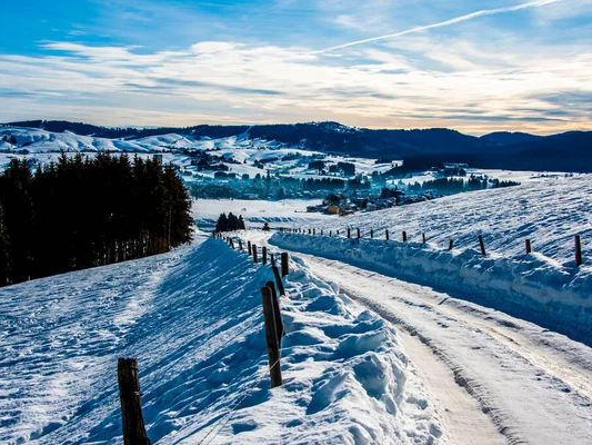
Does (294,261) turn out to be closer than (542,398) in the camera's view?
No

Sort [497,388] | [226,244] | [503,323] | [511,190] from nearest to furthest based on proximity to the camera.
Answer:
[497,388] → [503,323] → [226,244] → [511,190]

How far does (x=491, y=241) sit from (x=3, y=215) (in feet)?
133

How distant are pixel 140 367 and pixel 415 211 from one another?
155ft

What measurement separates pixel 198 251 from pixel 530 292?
3234cm

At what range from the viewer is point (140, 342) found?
59.3ft

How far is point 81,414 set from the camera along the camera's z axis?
40.5ft

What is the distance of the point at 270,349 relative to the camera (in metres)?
7.62

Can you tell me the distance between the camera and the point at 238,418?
21.8 feet

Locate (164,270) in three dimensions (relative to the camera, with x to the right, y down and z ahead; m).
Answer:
(-9.99, 3.69, 38.02)

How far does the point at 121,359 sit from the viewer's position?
16.6ft

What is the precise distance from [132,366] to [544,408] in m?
5.94

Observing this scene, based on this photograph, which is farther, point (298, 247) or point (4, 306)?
point (298, 247)

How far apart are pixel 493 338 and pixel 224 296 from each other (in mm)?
10448

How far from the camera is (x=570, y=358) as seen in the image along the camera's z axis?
31.3 feet

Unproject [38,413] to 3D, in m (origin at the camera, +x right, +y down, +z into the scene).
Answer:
(-6.69, 4.95, 13.00)

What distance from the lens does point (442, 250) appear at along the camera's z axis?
22514 mm

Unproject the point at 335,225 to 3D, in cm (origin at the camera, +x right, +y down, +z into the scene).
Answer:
(585, 42, 7255)

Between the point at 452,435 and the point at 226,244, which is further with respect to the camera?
the point at 226,244

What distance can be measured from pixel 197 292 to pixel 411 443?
706 inches

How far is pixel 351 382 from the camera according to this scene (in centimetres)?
720

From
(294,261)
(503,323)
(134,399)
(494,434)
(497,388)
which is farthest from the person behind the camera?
(294,261)

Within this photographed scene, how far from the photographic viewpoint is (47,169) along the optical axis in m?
51.7
